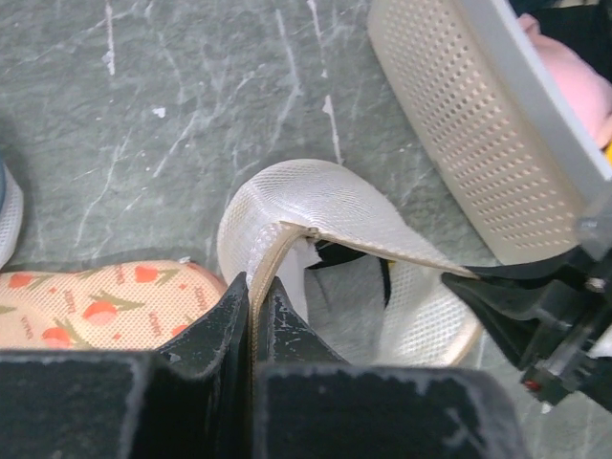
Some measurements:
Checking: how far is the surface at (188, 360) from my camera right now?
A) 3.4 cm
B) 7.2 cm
B
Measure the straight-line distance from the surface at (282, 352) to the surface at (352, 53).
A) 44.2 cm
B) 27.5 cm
A
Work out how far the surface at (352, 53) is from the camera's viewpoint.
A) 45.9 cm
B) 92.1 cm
A
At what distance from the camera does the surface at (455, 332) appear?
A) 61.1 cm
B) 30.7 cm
B
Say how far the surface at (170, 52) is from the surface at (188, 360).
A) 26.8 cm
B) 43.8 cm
B
